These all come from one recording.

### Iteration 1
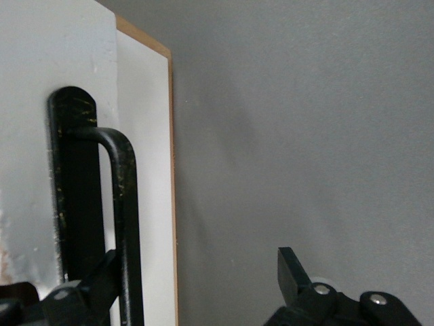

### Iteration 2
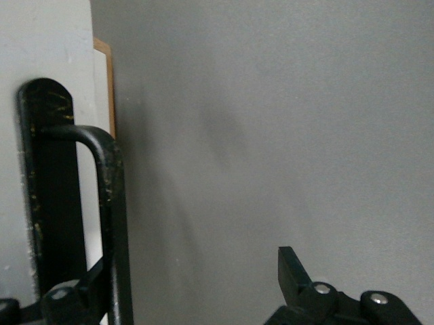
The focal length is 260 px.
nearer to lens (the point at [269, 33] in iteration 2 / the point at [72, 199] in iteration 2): point at [72, 199] in iteration 2
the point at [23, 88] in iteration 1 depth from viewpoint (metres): 0.12
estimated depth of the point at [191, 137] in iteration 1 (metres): 0.29
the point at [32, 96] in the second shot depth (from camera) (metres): 0.12
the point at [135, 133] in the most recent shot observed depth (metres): 0.28
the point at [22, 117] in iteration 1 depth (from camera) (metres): 0.12
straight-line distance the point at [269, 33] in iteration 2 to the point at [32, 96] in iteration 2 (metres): 0.20
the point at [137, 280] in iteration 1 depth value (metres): 0.12
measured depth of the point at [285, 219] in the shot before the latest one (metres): 0.27
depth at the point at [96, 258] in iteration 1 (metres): 0.15
